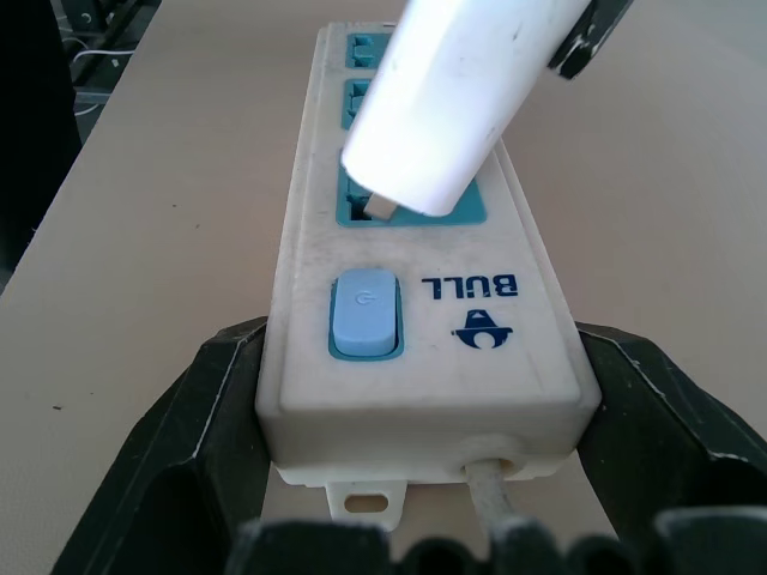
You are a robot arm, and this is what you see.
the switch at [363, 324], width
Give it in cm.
1.1 cm.
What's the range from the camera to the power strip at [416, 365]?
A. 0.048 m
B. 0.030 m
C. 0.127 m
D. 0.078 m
D
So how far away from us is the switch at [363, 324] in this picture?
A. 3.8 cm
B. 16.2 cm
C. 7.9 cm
C
